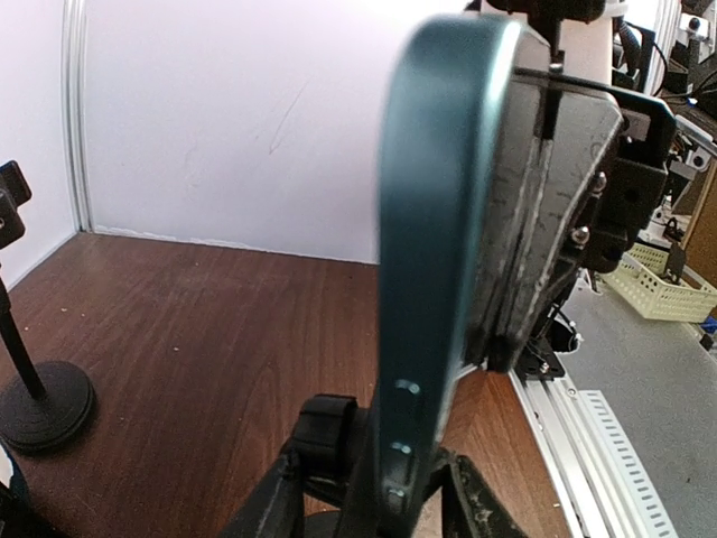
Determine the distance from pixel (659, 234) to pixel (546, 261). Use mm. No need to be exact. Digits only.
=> 1377
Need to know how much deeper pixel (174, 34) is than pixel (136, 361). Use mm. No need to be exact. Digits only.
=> 124
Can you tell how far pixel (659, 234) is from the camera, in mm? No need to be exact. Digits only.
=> 1036
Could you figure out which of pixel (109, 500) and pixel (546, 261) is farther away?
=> pixel (109, 500)
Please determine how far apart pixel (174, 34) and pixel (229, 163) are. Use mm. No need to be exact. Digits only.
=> 248
